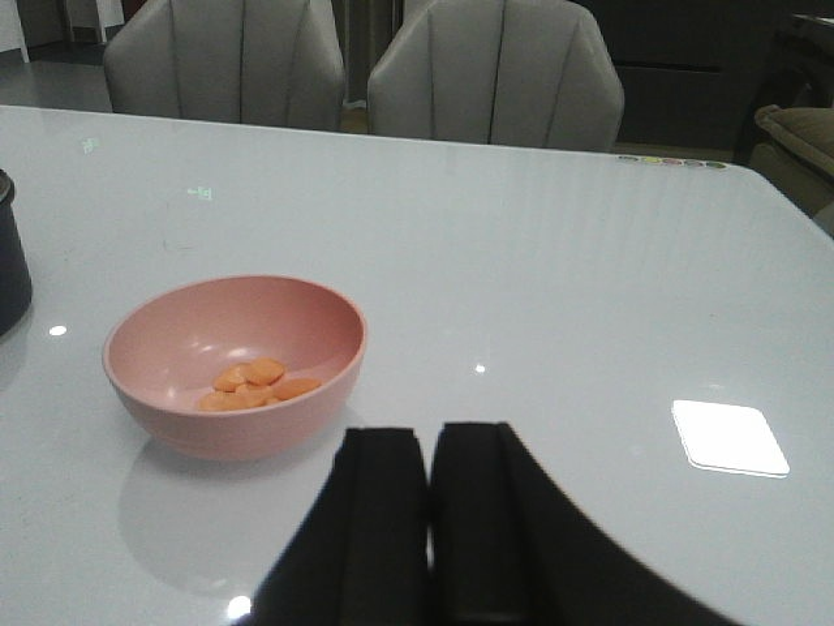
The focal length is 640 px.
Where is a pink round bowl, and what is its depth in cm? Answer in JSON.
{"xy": [235, 361], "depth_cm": 39.2}
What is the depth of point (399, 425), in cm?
36.8
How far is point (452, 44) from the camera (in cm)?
126.2
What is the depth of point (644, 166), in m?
0.827
